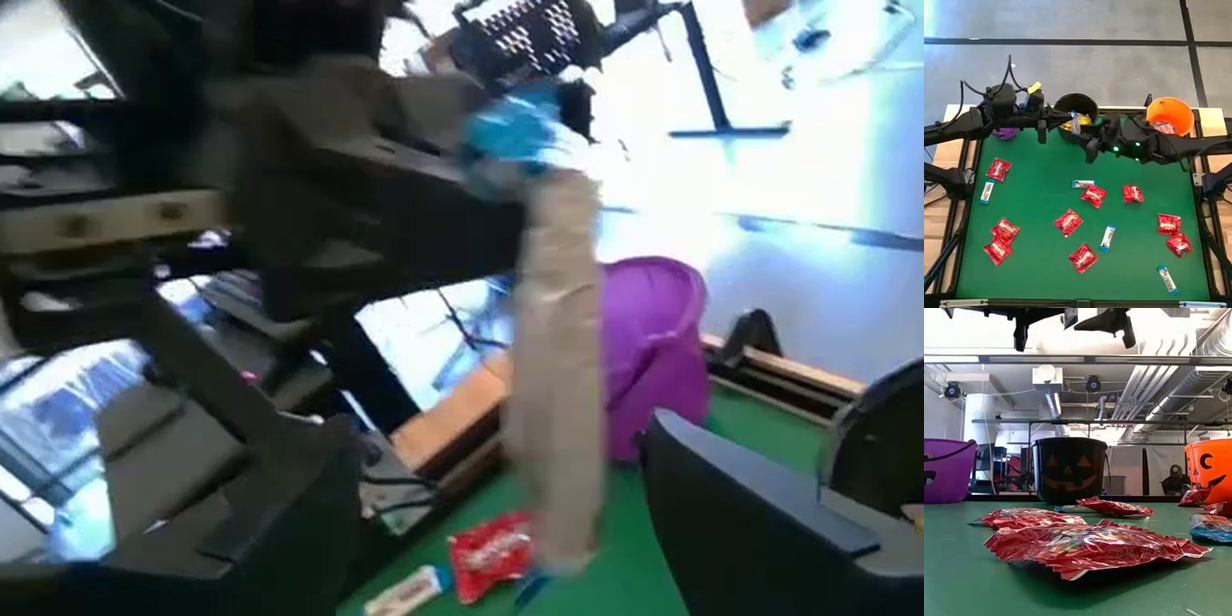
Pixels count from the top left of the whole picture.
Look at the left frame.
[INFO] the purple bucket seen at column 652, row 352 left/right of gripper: right
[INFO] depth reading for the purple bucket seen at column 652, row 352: 43 cm
